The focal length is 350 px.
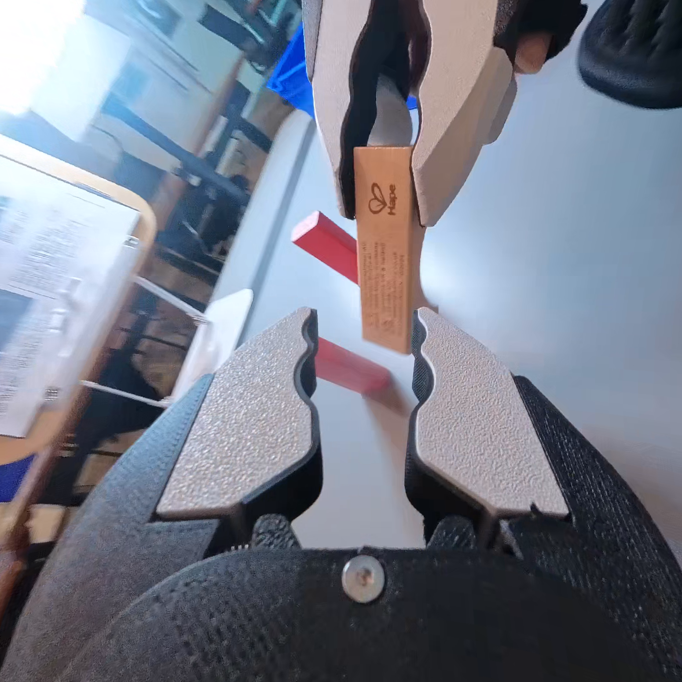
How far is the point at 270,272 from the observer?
511mm

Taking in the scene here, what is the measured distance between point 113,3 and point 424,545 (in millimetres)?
763

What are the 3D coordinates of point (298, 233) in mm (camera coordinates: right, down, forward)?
(-30, -79, 261)

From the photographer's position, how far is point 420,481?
7.1cm

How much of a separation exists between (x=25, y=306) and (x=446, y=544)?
498mm

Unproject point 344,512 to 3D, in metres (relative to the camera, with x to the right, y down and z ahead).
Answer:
(0.003, 0.119, 0.251)

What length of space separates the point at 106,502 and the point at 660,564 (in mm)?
93

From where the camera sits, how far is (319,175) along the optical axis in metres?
0.516

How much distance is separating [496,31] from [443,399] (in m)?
0.109

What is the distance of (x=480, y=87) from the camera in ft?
0.351

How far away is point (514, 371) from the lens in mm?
197

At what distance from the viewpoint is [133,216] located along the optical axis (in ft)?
1.525

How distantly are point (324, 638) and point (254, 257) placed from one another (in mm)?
578

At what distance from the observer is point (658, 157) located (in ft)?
0.583

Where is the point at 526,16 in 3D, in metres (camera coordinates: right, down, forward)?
(0.060, -0.106, 0.110)

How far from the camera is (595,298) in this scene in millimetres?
178

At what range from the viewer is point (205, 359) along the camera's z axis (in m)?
0.531
